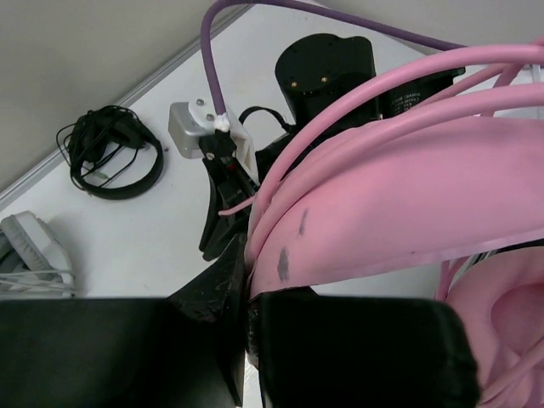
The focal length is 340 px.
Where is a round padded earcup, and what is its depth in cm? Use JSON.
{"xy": [23, 246], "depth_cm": 47.5}
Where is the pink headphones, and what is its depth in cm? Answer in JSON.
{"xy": [437, 183], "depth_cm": 8.1}
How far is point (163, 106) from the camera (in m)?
0.69
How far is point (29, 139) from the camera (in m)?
0.62
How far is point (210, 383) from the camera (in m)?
0.06
